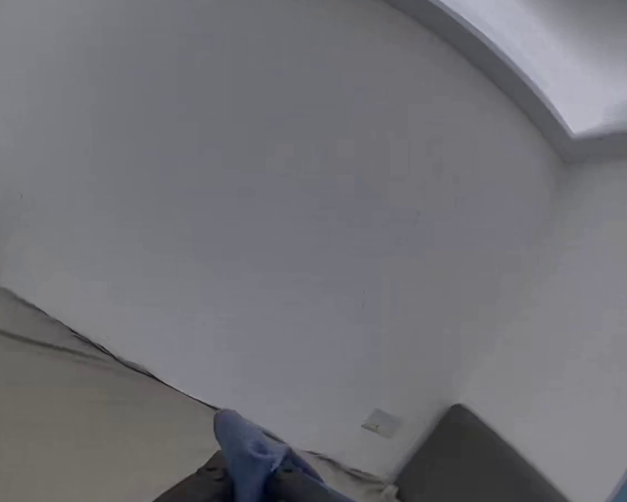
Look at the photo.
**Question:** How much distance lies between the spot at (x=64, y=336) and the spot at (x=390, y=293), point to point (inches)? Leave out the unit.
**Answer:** 48.3

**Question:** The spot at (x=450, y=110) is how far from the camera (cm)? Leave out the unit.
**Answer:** 119.5

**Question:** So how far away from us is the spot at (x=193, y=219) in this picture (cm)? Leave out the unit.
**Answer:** 101.0

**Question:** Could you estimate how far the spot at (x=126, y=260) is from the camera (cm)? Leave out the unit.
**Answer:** 96.5

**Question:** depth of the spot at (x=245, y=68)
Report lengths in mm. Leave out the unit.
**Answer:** 1030

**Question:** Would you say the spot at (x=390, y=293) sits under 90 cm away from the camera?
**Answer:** No

